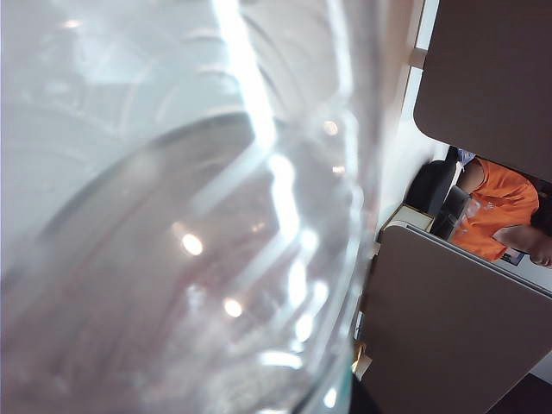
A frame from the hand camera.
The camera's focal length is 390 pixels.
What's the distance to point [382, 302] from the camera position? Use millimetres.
877 millimetres
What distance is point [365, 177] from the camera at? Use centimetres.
56.9 centimetres
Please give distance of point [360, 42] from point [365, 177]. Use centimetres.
22.5 centimetres
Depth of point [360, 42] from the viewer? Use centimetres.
38.2 centimetres
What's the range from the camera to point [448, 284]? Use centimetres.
70.4 centimetres
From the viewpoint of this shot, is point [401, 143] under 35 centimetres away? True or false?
false
